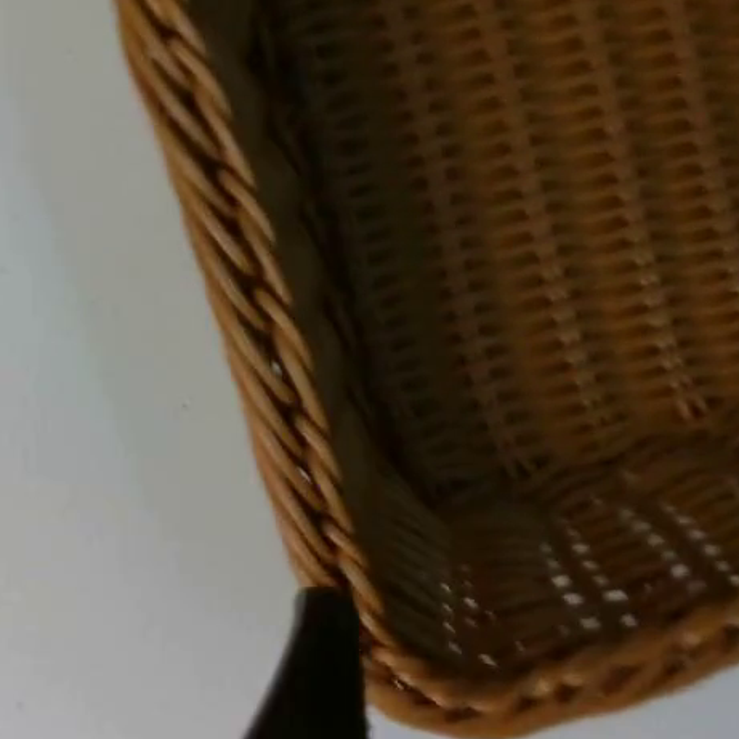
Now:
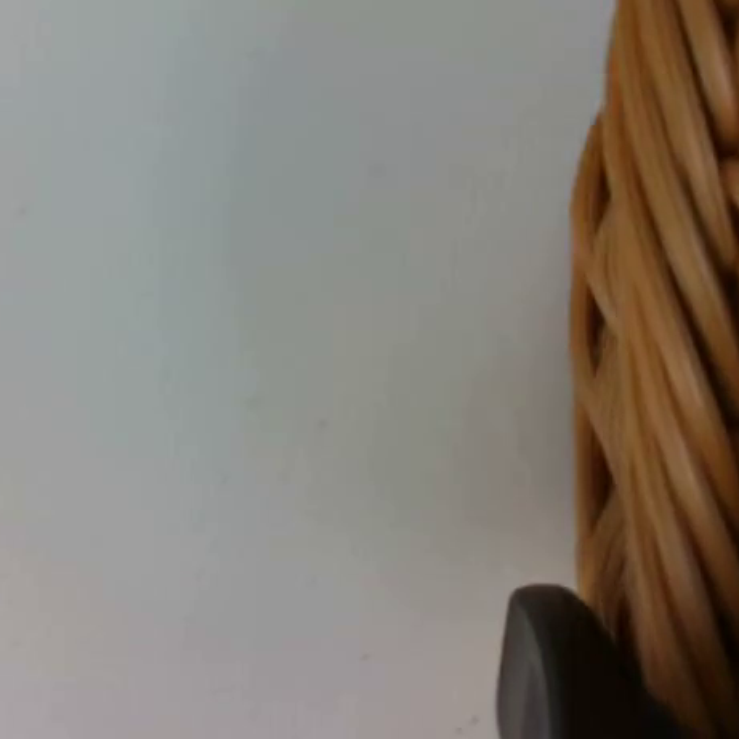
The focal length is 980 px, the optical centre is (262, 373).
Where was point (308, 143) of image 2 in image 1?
[18, 55]
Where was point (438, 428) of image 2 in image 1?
[133, 228]
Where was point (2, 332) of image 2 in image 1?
out of view
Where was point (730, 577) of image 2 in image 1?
moved
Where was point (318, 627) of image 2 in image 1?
[76, 364]
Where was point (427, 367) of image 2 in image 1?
[119, 190]
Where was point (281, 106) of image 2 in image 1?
out of view
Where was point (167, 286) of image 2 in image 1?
out of view
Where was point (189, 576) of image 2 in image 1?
out of view
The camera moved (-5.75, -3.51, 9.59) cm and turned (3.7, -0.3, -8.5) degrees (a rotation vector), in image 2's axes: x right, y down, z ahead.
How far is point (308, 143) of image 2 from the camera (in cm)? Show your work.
Match in image 1: (18, 55)
Lens distortion: small
With the camera's turn undone = (18, 55) rotated by (-3.7, 0.3, 8.5) degrees = (72, 92)
Shift in x = 72 - 308 = -236 px
Pixels from centre = 72 - 262 = -190 px
Depth = (focal length * move right - pixels from centre * move ahead) / shift = (980 * (-5.75) - (-190) * 9.59) / (-236) = (-5635 - (-1822.1)) / (-236) = -3812.9 / (-236) = 16.2 cm
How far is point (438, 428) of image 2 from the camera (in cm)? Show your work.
Match in image 1: (133, 228)
Lens distortion: small
With the camera's turn undone = (133, 228) rotated by (-3.7, 0.3, 8.5) degrees = (157, 275)
Shift in x = 157 - 438 = -281 px
Pixels from centre = 157 - 262 = -105 px
Depth = (focal length * move right - pixels from centre * move ahead) / shift = (980 * (-5.75) - (-105) * 9.59) / (-281) = (-5635 - (-1006.95)) / (-281) = -4628.05 / (-281) = 16.5 cm
